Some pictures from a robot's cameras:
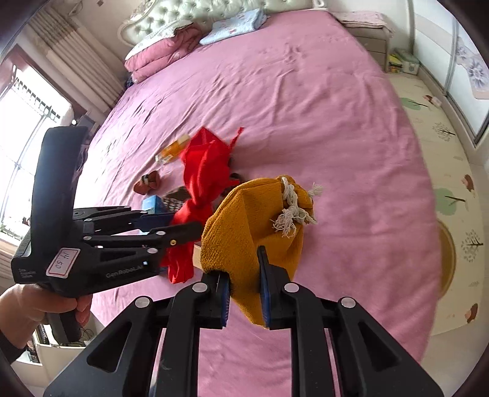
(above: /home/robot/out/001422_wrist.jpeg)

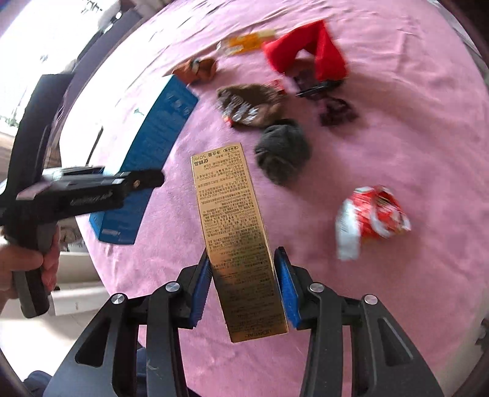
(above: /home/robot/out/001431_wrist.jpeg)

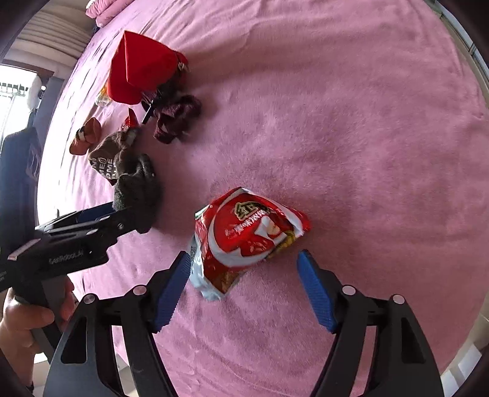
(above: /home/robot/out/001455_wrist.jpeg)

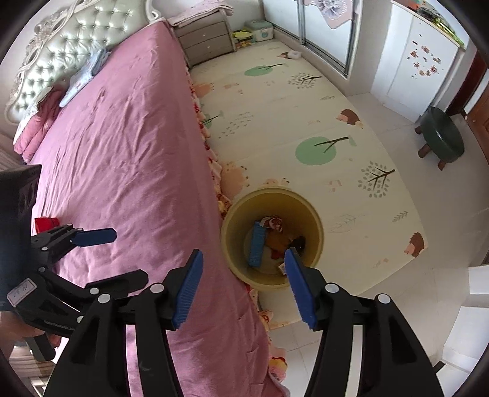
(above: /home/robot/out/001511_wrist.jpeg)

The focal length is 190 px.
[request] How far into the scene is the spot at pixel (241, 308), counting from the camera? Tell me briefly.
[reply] I'd say 0.378 meters.
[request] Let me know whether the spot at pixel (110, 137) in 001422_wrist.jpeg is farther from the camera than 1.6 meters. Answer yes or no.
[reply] No
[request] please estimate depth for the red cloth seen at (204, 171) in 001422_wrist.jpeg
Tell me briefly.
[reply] About 0.170 meters from the camera.
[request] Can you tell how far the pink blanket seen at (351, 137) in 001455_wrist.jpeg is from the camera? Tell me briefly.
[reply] It's about 0.123 meters away.
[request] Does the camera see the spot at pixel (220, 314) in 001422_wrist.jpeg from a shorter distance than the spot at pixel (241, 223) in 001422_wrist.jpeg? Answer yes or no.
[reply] Yes
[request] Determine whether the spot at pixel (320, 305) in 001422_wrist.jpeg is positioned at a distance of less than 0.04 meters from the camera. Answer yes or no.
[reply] No
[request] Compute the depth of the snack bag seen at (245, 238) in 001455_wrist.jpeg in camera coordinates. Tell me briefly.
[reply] Approximately 0.119 meters.
